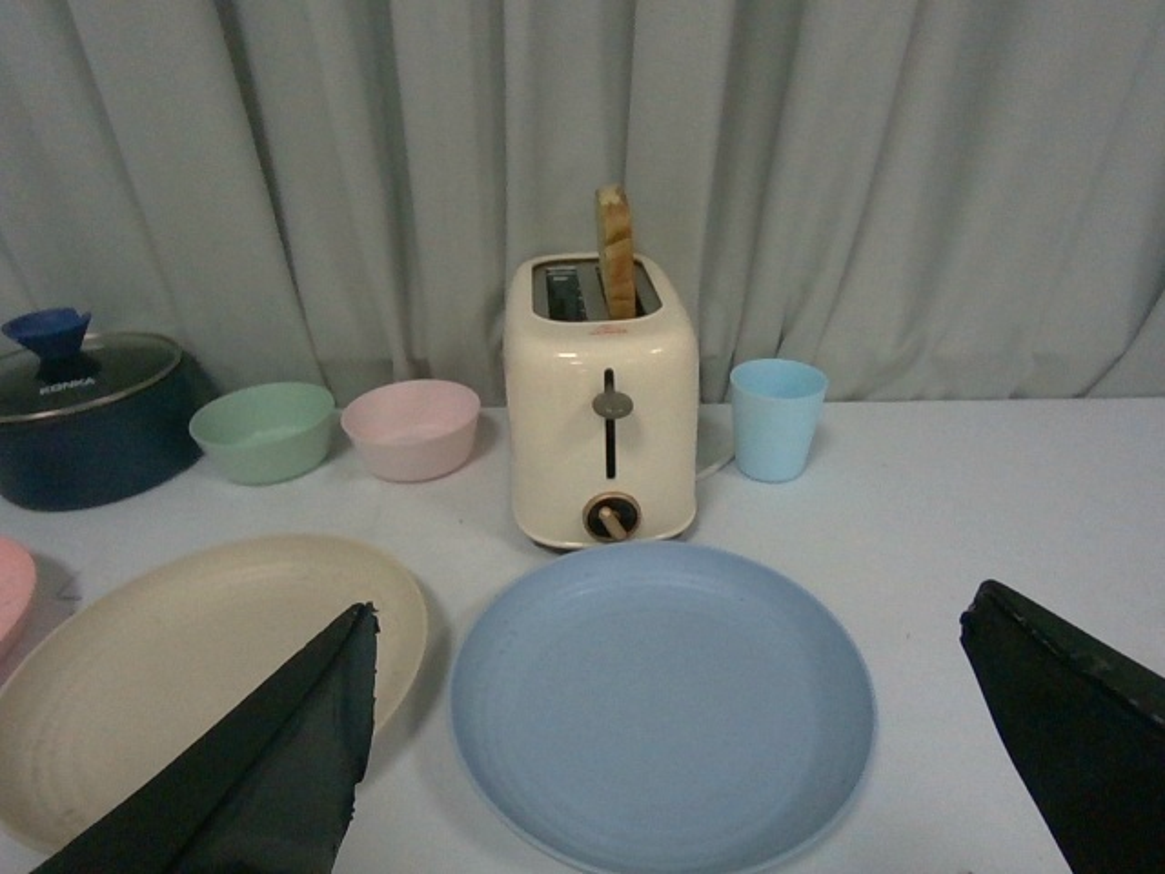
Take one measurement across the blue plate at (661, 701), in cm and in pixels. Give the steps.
Physical size ≈ 22.2 cm
Opposite edges: (452, 707), (874, 707)
Apparent size = 874 - 452 = 422 px
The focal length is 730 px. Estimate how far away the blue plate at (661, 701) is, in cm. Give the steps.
Depth = focal length * physical size / apparent size = 730 * 22.2 / 422 = 38.4 cm
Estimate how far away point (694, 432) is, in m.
0.50
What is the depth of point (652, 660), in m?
0.43
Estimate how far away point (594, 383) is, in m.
0.46
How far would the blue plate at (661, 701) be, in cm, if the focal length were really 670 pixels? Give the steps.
Depth = focal length * physical size / apparent size = 670 * 22.2 / 422 = 35.2 cm
